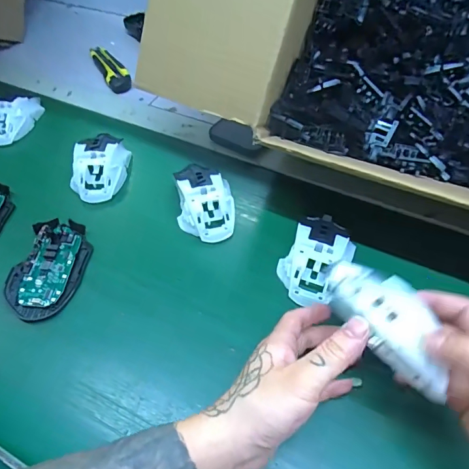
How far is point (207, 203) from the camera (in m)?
0.428
